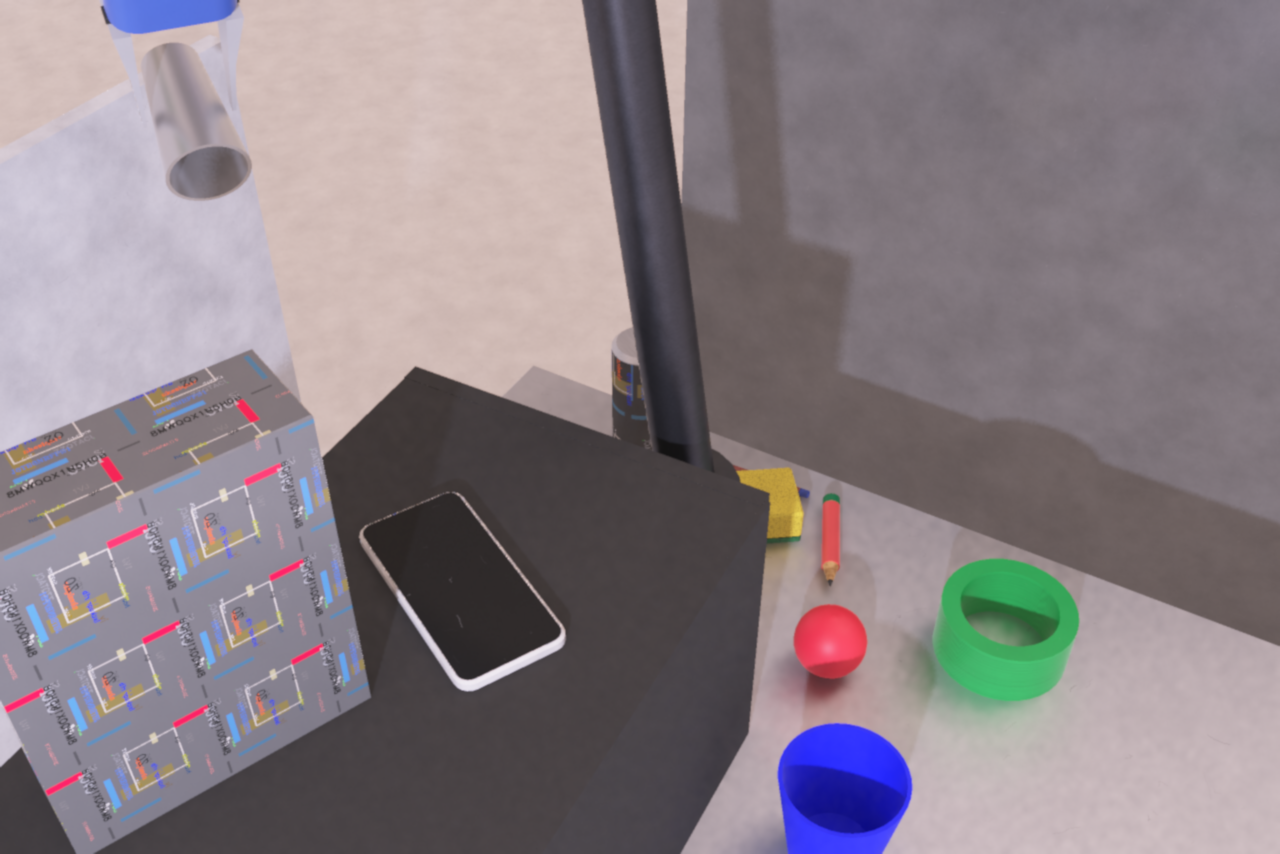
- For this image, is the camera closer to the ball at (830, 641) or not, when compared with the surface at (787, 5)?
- yes
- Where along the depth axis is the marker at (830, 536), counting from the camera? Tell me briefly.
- Close to 115.5cm.
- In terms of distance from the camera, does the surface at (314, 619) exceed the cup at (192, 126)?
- no
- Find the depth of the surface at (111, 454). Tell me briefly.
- Looks like 58.9cm.
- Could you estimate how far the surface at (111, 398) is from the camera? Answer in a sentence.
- It's 134.9cm away.
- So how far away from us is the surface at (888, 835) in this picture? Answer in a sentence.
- Its depth is about 87.7cm.
